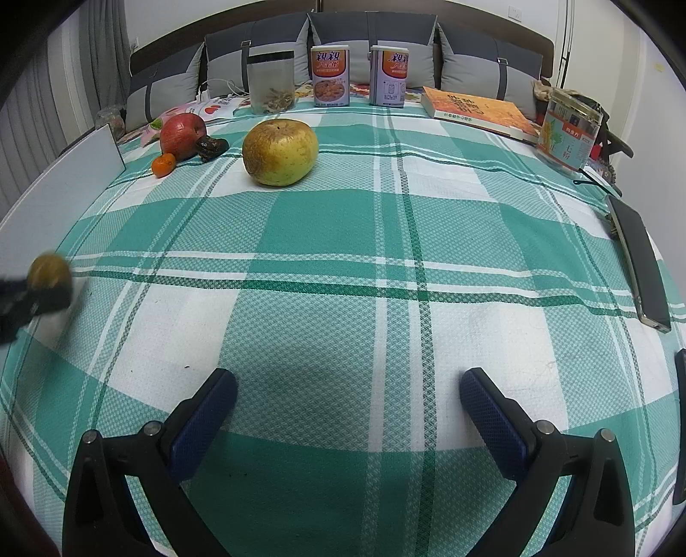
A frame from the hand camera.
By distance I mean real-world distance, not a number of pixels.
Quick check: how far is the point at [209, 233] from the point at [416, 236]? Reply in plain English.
approx 14.5 cm
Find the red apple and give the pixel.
[182, 132]
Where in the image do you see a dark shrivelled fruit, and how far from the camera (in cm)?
[212, 146], 23.9 cm
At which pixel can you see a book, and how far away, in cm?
[475, 112], 32.9 cm
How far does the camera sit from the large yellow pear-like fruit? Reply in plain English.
16.9 cm.
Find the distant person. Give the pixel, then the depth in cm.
There isn't a distant person in this view.
